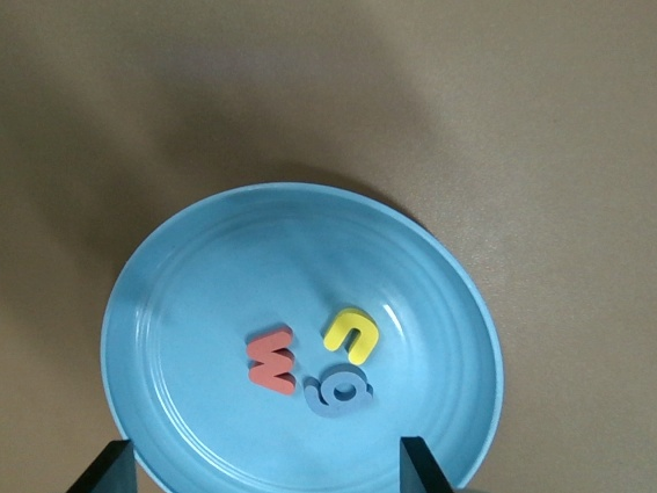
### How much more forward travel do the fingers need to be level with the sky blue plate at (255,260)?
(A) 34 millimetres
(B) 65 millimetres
B

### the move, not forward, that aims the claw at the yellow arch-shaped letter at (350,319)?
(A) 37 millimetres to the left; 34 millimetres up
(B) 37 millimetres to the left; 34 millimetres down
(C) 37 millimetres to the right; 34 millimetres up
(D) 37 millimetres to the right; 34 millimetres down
C

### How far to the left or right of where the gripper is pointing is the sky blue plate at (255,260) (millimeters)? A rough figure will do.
10 millimetres to the left.

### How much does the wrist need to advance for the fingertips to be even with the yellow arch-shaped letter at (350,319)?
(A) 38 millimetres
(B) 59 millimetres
B

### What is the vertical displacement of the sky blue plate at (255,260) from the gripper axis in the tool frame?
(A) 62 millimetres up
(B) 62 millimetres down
A

